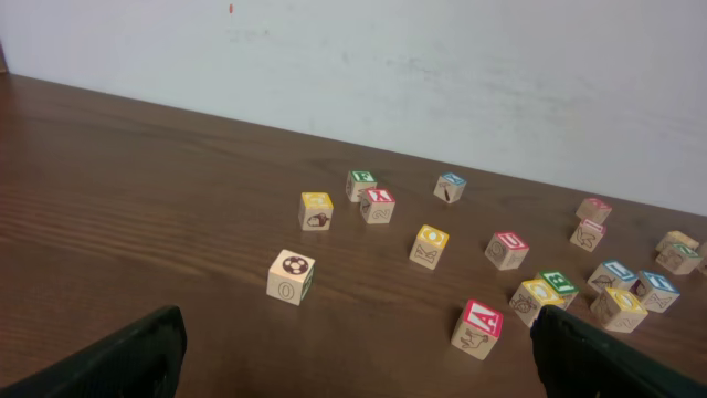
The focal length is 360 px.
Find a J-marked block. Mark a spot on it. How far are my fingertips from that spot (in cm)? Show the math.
Where the fingertips would meet: at (352, 326), depth ~ 9.5 cm
J-marked block: at (431, 242), depth ~ 36.8 cm
Ahead = object depth - fingertip depth = 36.8 - 9.5 = 27.3 cm
Right of the fingertips ~ 7.8 cm
Down from the fingertips ~ 1.0 cm
Distance = sqrt(ahead**2 + right**2 + down**2) = sqrt(27.3**2 + 7.8**2 + 1.0**2) = 28.4 cm
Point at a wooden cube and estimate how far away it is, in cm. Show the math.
Pixel: (477, 331)
Opposite edges: (466, 352), (490, 307)
Span in pixels = sqrt((490 - 466)**2 + (352 - 307)**2) = 51 px
Real span ~ 4.2 cm
Distance = focal length * real span / span in pixels = 360 * 4.2 / 51 = 29.6 cm
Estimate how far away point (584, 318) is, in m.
0.361
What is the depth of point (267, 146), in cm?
54.3
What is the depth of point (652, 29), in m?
0.512
